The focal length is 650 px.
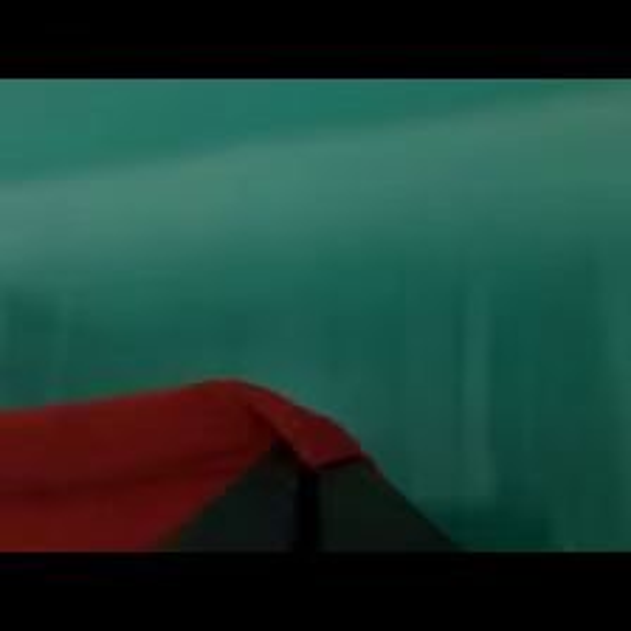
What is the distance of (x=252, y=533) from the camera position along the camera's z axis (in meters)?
0.109

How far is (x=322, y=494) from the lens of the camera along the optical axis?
0.130m

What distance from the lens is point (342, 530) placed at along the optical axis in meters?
0.112

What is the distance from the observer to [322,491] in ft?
0.430

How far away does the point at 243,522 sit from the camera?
11.3 centimetres

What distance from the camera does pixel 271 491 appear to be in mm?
127

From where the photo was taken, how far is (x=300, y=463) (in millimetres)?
143
